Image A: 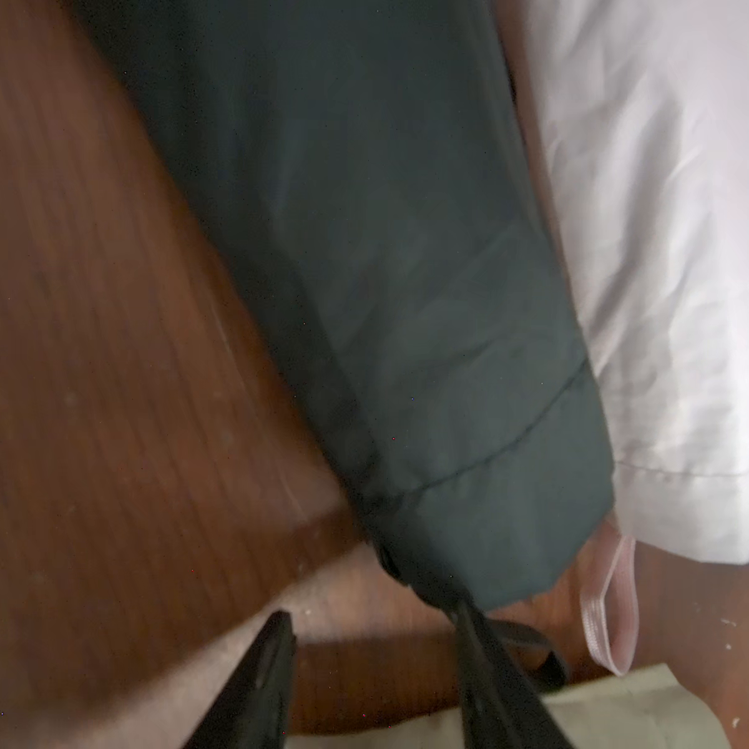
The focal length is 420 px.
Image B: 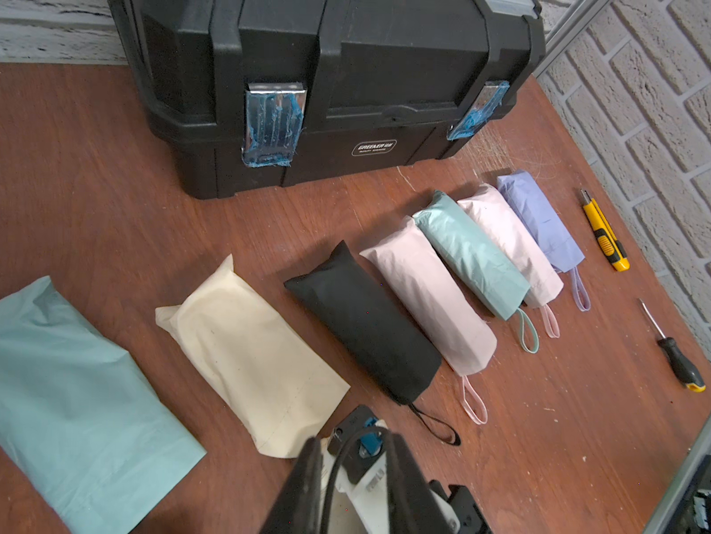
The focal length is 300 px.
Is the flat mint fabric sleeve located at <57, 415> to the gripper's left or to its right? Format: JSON {"answer": "left"}
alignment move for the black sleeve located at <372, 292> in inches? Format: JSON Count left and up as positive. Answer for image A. {"left_in": 0.1, "up_in": 2.7}
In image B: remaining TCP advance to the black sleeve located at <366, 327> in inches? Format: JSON {"answer_in": 7.1}
